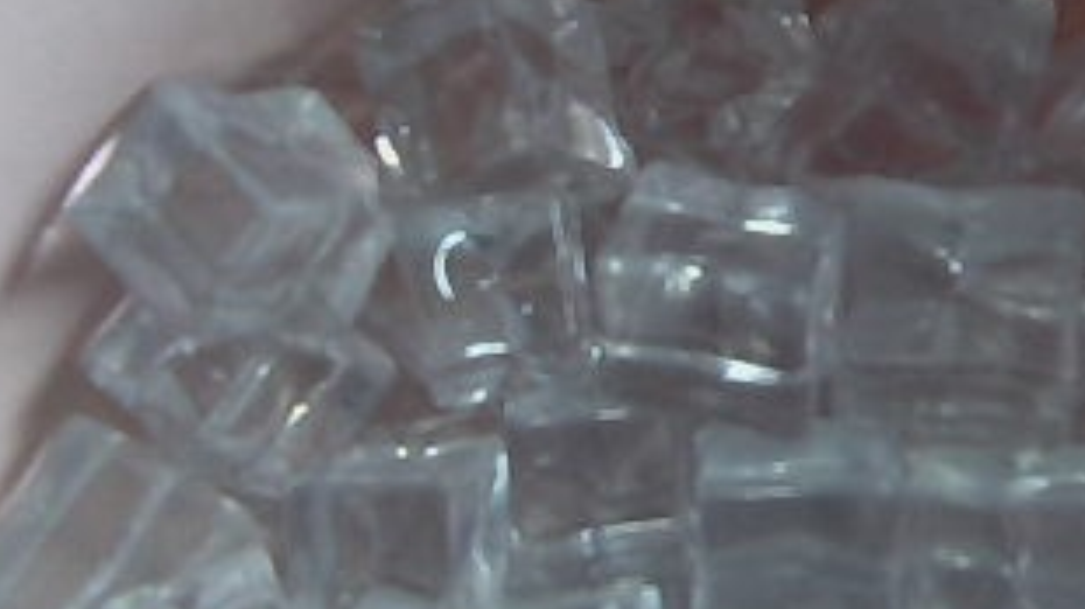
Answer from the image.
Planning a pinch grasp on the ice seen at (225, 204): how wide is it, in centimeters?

3.1

